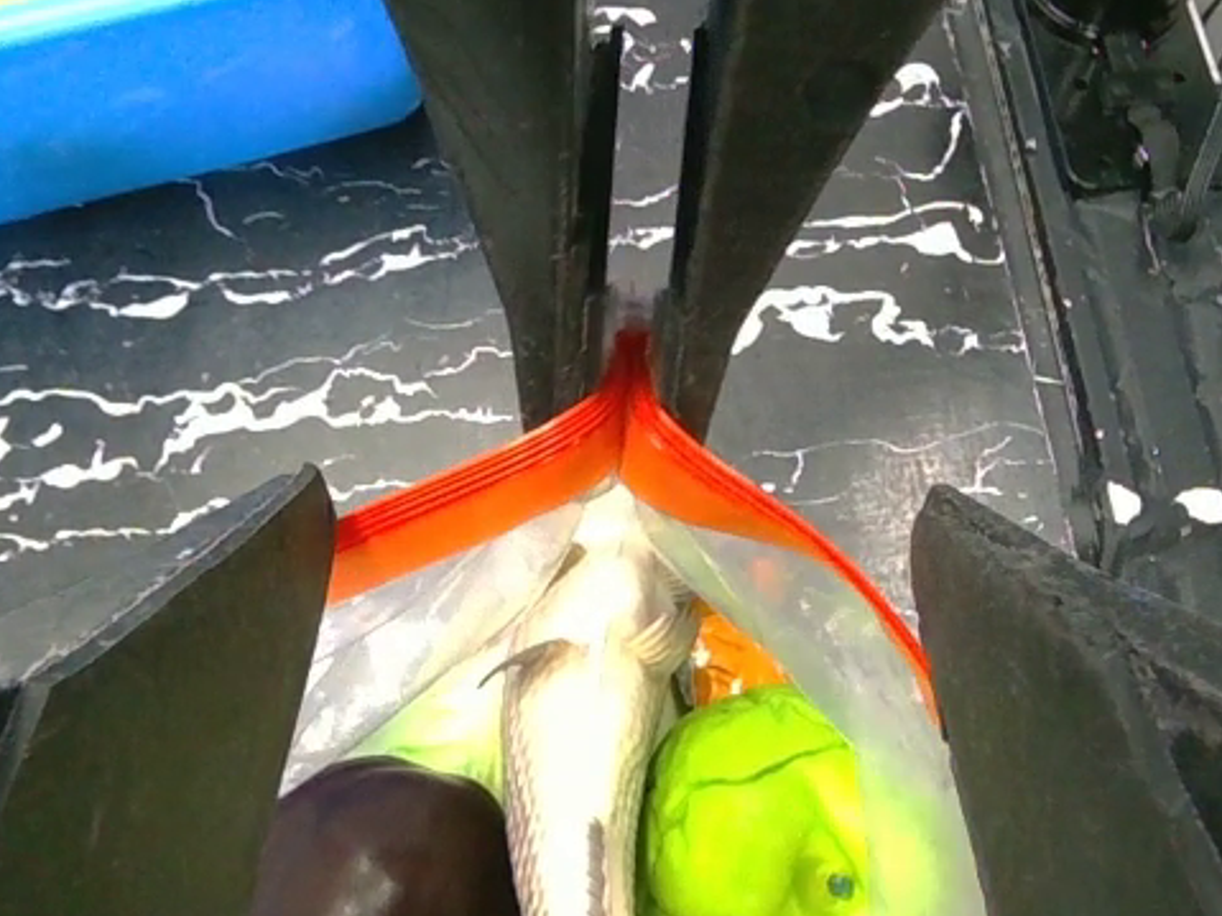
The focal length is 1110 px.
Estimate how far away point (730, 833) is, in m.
0.20
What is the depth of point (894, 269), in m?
0.43
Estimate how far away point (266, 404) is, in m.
0.42
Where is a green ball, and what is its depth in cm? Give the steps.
Pixel: (751, 802)
Endpoints: (644, 833), (866, 833)
Span in pixels = 866 - 644 = 222 px
Physical span ≈ 4.2 cm
Depth = focal length * physical span / span in pixels = 1110 * 4.2 / 222 = 21.0 cm
